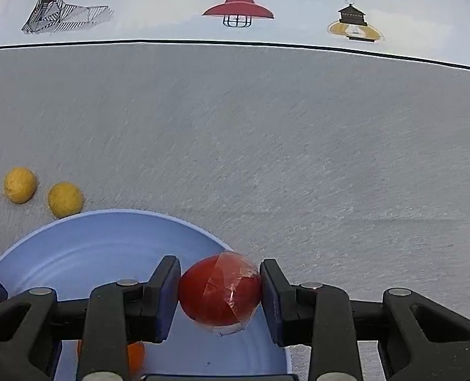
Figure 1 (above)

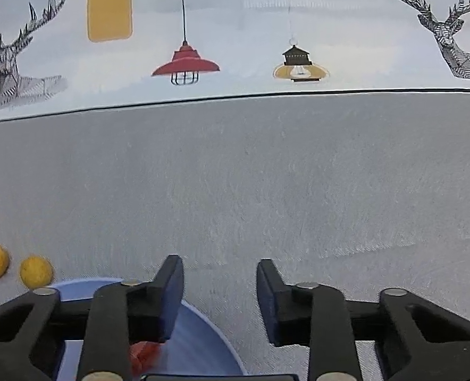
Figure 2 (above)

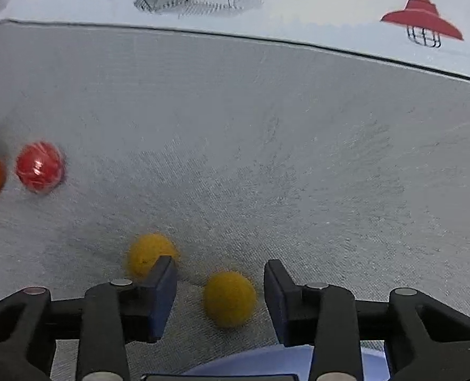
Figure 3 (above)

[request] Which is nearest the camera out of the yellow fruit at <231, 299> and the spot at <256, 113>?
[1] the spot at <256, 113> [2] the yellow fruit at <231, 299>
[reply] [2] the yellow fruit at <231, 299>
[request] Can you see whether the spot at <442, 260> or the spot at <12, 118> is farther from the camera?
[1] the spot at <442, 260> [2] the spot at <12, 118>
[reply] [2] the spot at <12, 118>
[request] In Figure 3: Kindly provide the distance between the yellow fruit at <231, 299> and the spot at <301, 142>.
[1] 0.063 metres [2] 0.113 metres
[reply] [2] 0.113 metres
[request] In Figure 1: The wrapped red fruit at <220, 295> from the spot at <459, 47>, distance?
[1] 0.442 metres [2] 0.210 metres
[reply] [1] 0.442 metres
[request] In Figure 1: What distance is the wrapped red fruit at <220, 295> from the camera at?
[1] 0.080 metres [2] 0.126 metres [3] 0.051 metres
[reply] [2] 0.126 metres
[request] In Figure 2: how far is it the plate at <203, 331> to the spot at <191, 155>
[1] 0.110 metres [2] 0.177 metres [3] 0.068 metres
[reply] [2] 0.177 metres
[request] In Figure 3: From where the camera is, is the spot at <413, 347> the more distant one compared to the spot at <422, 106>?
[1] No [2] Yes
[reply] [1] No
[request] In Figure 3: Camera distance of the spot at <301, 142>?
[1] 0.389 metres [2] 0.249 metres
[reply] [2] 0.249 metres
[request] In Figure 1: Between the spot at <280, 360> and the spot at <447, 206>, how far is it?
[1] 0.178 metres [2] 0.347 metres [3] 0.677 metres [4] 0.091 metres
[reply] [1] 0.178 metres
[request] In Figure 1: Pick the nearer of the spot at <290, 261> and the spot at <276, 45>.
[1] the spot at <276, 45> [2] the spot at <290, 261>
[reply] [2] the spot at <290, 261>
